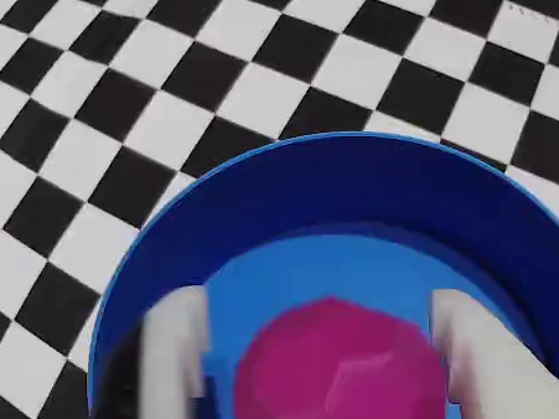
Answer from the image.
Query: From where this photo was taken, how far away is the spot at pixel x=315, y=181?
[A] 5.2 cm
[B] 8.9 cm
[C] 15.3 cm
[D] 26.1 cm
Result: C
Query: From where this photo was taken, how far away is the spot at pixel x=548, y=25?
[A] 19.5 cm
[B] 29.8 cm
Result: A
Query: From where this photo was taken, how far away is the spot at pixel x=531, y=216?
[A] 7.9 cm
[B] 13.0 cm
Result: B
Query: From where this photo was taken, how far away is the spot at pixel x=510, y=15?
[A] 19.8 cm
[B] 32.4 cm
[C] 7.4 cm
[D] 12.1 cm
Result: A
Query: From where this photo was taken, how far away is the spot at pixel x=144, y=305?
[A] 30.3 cm
[B] 6.8 cm
[C] 14.3 cm
[D] 3.2 cm
Result: C
